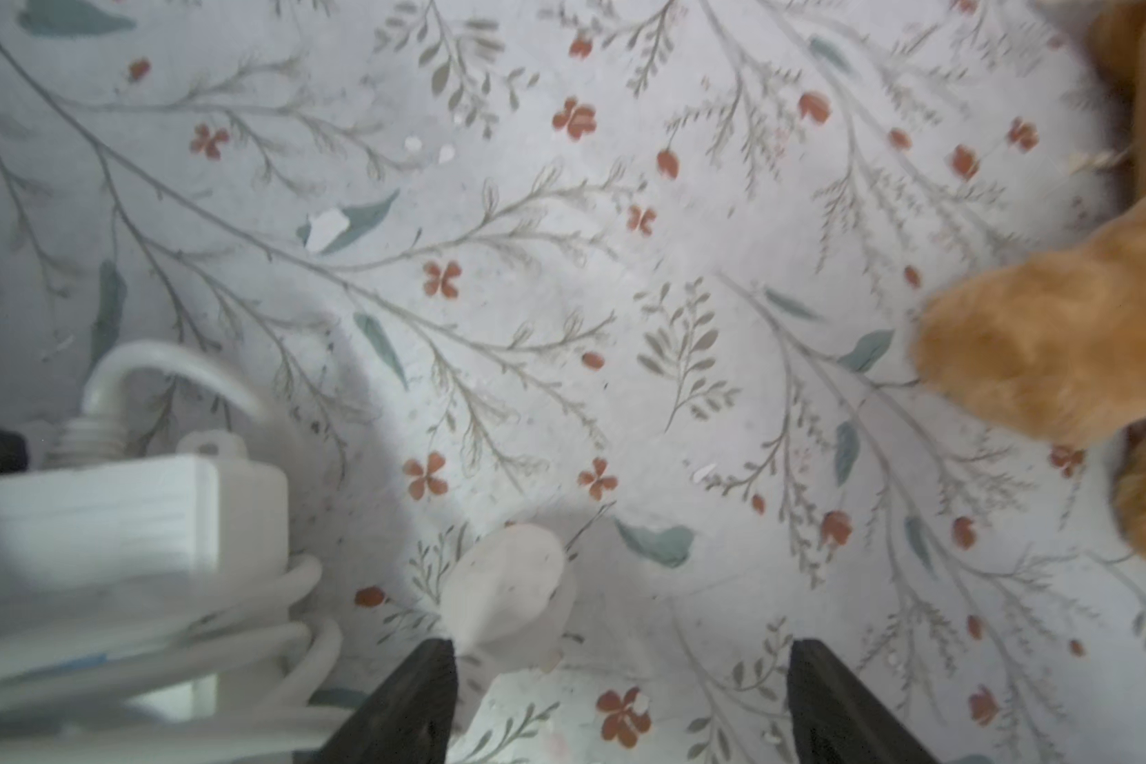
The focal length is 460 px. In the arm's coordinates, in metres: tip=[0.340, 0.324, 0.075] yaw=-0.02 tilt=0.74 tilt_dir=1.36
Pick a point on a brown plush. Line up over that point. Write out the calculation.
Brown plush: at (1126, 329)
Spot straight below the gripper: (594, 619)
Offset right in the picture ≈ 0.154 m
Offset up in the picture ≈ 0.083 m
Picture right, in the arm's axes = (cos(yaw), sin(yaw)) = (cos(-0.02), sin(-0.02)) = (1.000, -0.020)
Picture up, in the arm's axes = (-sin(yaw), cos(yaw)) = (0.020, 1.000)
Move = offset right × picture right + offset up × picture up = 0.154 × (1.000, -0.020) + 0.083 × (0.020, 1.000) = (0.156, 0.080) m
Goal = tip + move = (0.340, 0.324) + (0.156, 0.080) = (0.496, 0.404) m
Length of the move = √(0.156² + 0.080²) = 0.175 m
Already lined up (within 0.02 m)? 0.175 ≥ 0.02, so no
